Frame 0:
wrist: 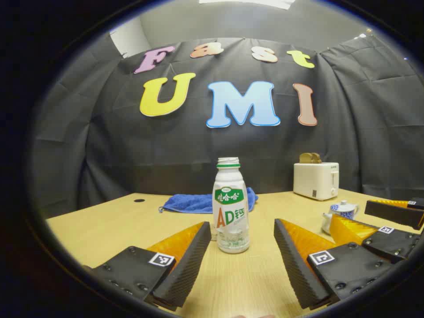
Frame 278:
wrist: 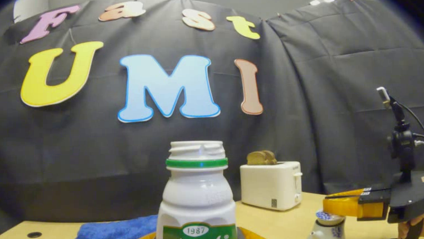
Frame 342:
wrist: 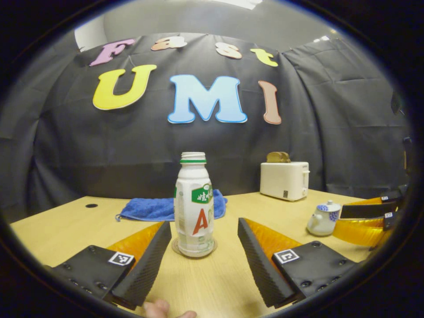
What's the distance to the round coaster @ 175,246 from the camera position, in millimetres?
222 mm

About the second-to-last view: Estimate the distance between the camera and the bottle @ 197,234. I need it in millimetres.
78 mm

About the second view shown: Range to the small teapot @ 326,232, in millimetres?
190 mm

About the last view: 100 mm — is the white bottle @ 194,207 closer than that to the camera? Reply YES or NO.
NO

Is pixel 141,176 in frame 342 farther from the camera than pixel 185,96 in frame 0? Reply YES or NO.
NO

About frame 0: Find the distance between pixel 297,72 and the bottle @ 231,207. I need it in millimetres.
1022 mm

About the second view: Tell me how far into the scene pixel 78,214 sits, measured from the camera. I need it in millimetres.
379 mm

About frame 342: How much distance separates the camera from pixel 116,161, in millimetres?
525 mm

